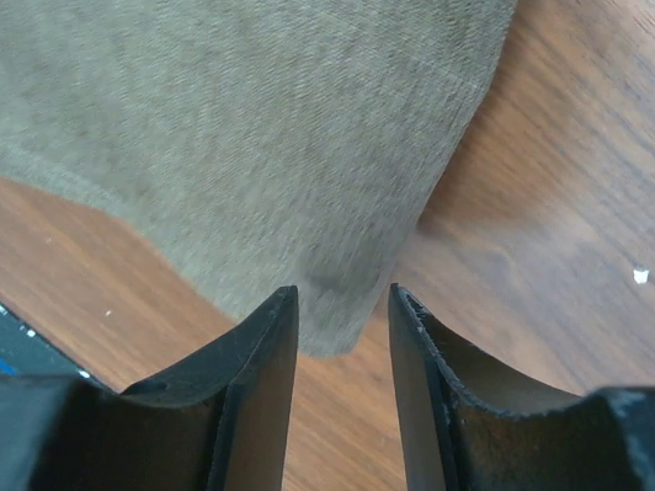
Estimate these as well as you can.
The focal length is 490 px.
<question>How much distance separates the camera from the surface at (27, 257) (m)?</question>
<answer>0.269 m</answer>
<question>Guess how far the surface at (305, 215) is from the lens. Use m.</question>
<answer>0.180 m</answer>
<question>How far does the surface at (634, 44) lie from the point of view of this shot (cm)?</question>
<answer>11.7 cm</answer>
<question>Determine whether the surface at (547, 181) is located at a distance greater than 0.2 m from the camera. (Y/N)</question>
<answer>N</answer>
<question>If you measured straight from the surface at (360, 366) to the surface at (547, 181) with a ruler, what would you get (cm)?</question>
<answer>11.6 cm</answer>
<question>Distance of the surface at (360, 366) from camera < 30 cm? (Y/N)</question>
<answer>Y</answer>
